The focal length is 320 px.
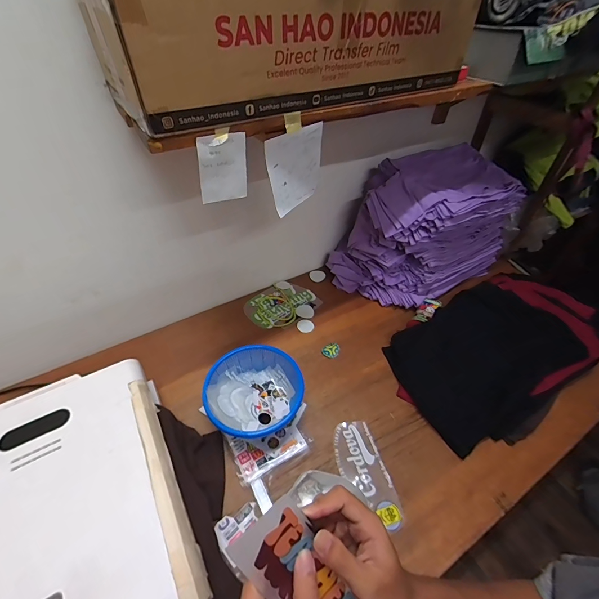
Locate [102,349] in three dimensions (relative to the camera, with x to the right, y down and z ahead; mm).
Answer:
(-628, 160, 1010)

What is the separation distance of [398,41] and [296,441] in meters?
0.844

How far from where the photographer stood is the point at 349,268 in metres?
1.123

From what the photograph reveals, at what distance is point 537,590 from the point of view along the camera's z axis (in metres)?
0.362

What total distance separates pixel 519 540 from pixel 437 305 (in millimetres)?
1098

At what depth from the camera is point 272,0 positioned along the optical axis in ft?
1.317

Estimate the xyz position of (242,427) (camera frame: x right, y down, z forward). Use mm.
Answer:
(-134, 302, 752)

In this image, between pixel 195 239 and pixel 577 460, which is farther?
pixel 577 460

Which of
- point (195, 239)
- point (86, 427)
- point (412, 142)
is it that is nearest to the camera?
point (86, 427)

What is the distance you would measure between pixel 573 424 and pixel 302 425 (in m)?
0.718

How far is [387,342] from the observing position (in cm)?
100.3

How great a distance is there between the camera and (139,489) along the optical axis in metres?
0.563

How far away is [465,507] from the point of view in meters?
0.703

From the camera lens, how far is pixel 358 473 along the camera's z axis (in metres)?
0.750

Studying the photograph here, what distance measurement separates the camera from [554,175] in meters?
1.182

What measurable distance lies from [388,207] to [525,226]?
0.653 m

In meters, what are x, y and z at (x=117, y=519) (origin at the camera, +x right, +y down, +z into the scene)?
(-0.305, 0.368, 0.531)

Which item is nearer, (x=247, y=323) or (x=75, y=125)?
(x=75, y=125)

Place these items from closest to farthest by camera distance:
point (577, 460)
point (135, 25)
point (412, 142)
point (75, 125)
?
point (135, 25), point (75, 125), point (412, 142), point (577, 460)

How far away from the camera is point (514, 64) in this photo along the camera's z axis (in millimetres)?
637

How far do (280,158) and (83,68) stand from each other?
0.551m

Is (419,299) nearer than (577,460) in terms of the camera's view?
Yes

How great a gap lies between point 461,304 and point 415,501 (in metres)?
0.601
